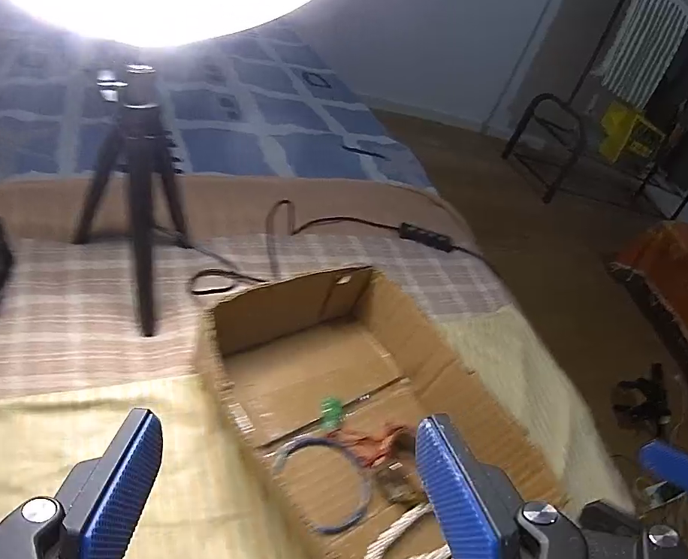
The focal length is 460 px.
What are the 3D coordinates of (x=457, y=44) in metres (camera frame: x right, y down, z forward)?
(0.495, -0.975, 1.724)

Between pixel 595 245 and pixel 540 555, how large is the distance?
192.2 cm

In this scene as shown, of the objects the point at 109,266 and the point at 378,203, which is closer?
the point at 109,266

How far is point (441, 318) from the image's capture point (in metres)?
0.47

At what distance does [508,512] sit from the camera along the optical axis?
7.8cm

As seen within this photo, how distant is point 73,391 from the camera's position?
27.3 cm

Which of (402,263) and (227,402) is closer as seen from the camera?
(227,402)

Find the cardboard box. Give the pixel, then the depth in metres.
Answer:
(459,374), 0.350 metres

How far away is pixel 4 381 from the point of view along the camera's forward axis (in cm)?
26.0

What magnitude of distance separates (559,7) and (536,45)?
0.747 feet

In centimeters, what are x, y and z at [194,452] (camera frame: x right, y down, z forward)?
(-9.8, 11.6, 28.3)

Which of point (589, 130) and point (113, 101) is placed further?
point (589, 130)

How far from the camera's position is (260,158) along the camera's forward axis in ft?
2.00

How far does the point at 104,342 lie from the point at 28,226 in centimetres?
16.2

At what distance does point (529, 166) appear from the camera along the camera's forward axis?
1.93m

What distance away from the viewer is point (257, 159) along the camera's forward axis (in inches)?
23.84

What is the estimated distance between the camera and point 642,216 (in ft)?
7.66

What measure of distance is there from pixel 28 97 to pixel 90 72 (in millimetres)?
147
